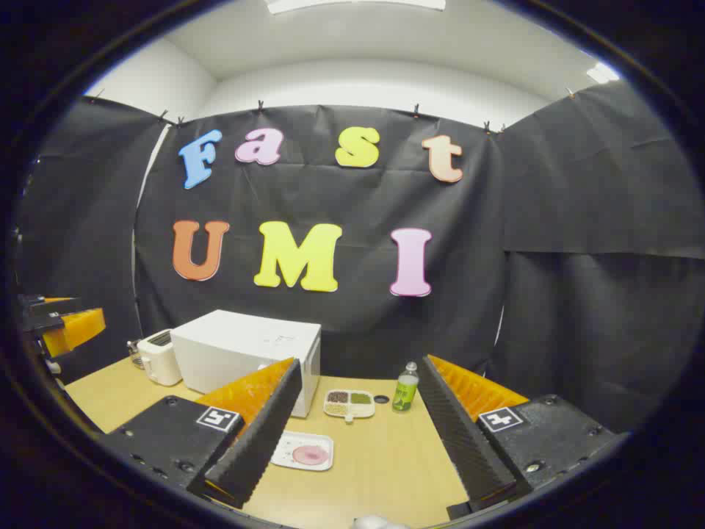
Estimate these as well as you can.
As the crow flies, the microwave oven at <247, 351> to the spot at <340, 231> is 25 in.
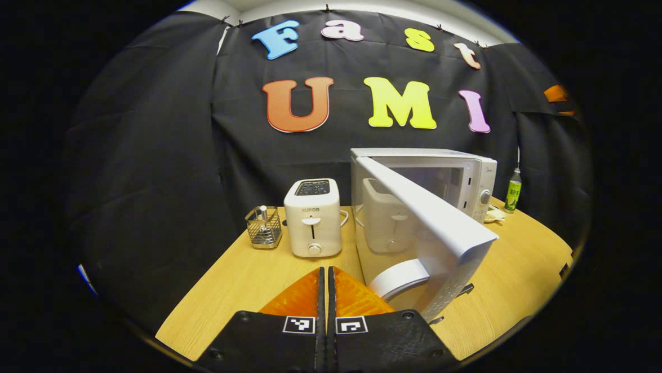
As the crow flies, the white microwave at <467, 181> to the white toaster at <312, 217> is 17 in.
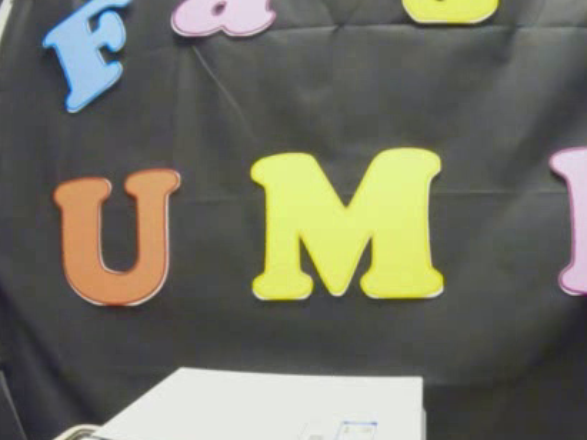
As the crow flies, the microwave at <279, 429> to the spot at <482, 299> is 18 in.
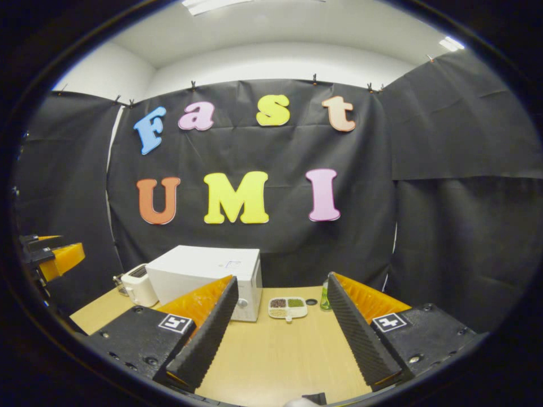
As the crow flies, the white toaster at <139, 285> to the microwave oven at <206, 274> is 14 in.
